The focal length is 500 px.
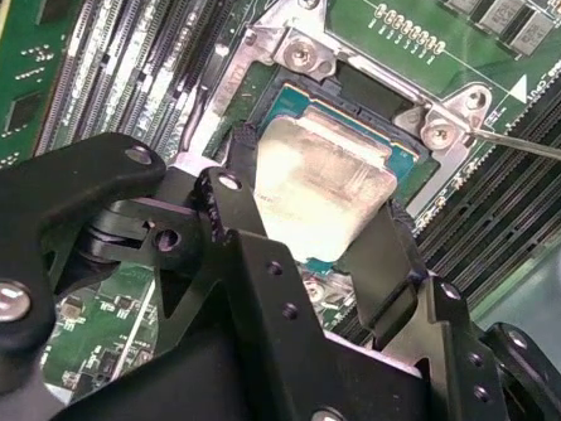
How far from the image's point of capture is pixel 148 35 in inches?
5.18

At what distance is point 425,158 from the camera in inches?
5.87

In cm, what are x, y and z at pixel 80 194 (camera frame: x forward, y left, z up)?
(8.5, 3.4, 0.3)

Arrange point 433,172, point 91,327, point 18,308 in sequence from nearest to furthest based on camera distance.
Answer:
point 18,308
point 433,172
point 91,327

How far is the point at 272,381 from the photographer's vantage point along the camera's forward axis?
65 millimetres

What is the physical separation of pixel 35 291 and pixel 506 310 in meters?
0.17

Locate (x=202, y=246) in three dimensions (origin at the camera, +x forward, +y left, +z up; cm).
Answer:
(10.4, 1.6, -0.7)

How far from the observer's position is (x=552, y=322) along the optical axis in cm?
16.6

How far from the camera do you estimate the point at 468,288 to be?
0.18 meters

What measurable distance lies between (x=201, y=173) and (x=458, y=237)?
97 millimetres

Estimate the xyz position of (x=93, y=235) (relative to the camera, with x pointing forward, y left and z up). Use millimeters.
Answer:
(96, 36, -5)

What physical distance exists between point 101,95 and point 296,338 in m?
0.10

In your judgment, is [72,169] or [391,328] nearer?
[72,169]

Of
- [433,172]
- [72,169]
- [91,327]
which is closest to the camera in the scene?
[72,169]

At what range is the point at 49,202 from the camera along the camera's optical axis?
80mm

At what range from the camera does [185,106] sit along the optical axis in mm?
143

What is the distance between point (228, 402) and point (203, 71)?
0.316 feet

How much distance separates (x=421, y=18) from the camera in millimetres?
130

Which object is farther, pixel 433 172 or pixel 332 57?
pixel 433 172

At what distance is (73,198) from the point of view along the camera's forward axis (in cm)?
8.3

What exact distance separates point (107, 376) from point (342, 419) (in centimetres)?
17.1

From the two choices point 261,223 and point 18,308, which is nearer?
point 18,308

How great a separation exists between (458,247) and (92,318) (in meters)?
0.14
